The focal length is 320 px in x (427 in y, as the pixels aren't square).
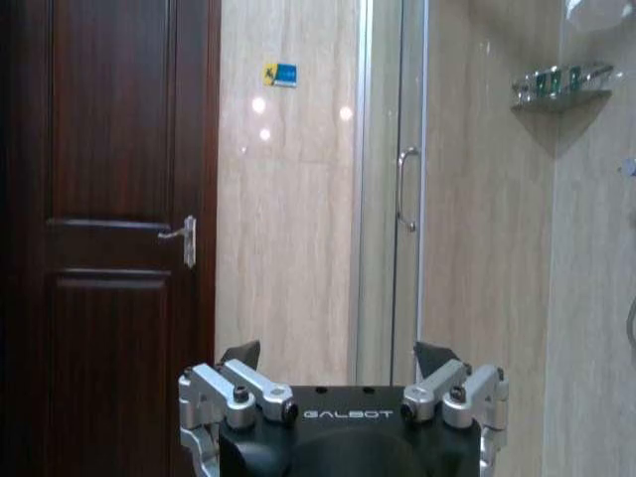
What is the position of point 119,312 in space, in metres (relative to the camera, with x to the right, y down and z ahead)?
(-0.779, 0.203, 1.244)

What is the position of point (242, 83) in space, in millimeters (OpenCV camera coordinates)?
(-288, -445, 1201)

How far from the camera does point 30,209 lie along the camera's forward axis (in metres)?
1.188

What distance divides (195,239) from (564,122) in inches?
61.42

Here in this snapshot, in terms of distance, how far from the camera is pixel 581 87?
1.227 meters

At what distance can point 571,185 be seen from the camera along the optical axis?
50.96 inches

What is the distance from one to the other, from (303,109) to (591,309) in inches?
48.40

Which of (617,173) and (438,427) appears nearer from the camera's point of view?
(438,427)

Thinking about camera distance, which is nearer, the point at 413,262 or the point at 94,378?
the point at 413,262

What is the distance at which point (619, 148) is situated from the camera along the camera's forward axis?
3.699 feet

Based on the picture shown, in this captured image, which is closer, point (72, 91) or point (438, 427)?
point (438, 427)

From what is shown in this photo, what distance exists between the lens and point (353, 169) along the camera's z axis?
126.1 centimetres

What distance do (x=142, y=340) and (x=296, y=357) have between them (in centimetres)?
60.9

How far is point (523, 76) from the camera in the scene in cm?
134.3

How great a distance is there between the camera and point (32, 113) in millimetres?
1184

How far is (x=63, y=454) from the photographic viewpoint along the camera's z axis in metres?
1.231

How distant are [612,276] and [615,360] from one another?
8.58 inches
